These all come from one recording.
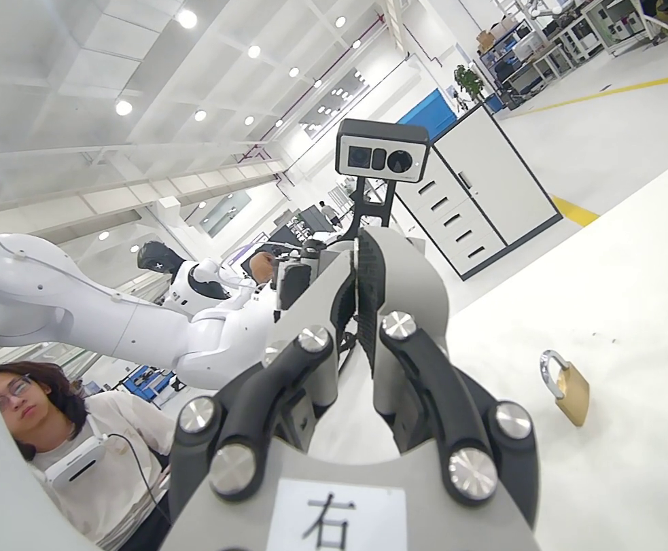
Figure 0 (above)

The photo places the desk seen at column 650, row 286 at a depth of 0.3 m.
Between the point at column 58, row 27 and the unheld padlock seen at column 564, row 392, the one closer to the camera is the unheld padlock seen at column 564, row 392.
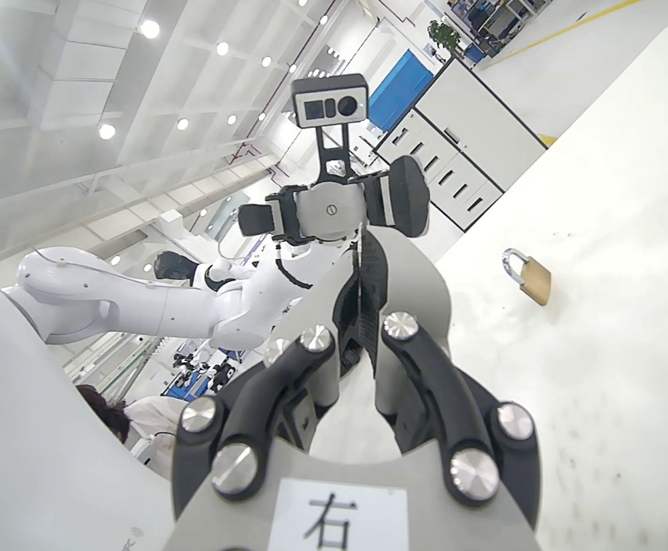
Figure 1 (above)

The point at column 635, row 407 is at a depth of 0.2 m.
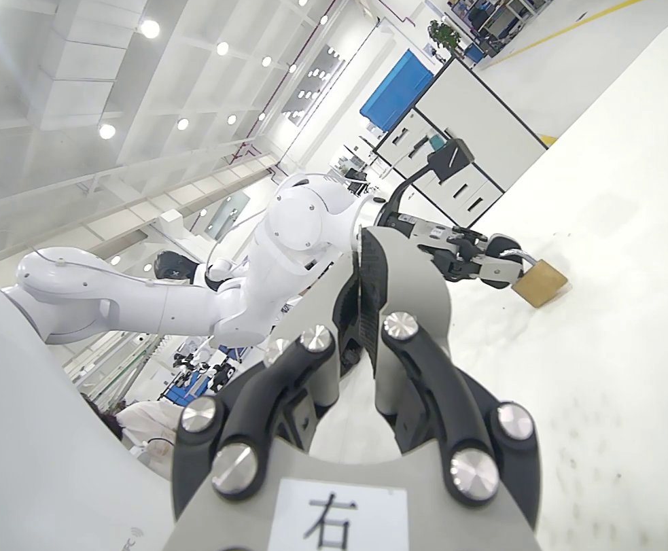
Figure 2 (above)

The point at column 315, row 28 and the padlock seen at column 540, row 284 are 7.2 m apart.
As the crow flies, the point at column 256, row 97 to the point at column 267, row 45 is 1.0 m.
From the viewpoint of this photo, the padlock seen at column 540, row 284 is 0.3 m away.
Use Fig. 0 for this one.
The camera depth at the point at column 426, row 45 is 5.7 m.
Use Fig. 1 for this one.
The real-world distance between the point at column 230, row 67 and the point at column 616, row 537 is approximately 6.3 m.
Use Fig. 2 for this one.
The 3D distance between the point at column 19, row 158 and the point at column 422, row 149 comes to 4.3 m.
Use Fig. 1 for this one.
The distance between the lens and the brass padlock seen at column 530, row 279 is 0.3 m.
